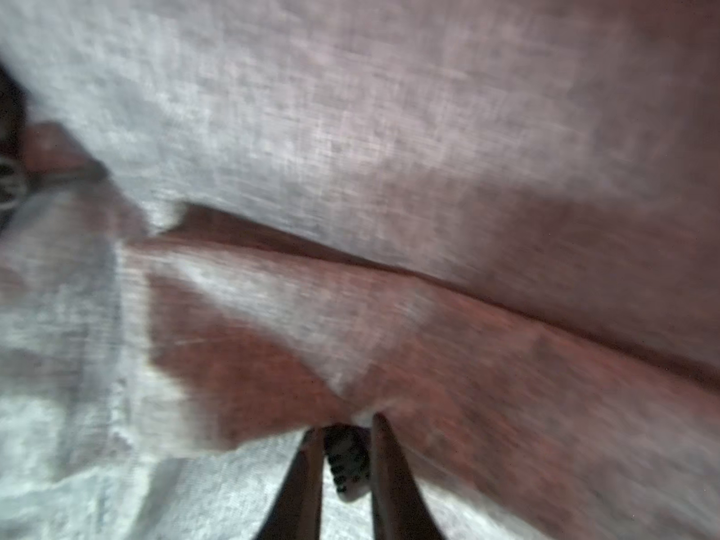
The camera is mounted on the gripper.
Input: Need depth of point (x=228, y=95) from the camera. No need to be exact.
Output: Around 7 cm.
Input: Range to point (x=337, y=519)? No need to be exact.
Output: 11 cm from the camera.
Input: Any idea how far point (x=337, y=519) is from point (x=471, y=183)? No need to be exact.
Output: I get 11 cm.
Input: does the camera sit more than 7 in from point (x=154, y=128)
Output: No.
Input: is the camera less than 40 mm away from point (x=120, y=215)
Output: No.
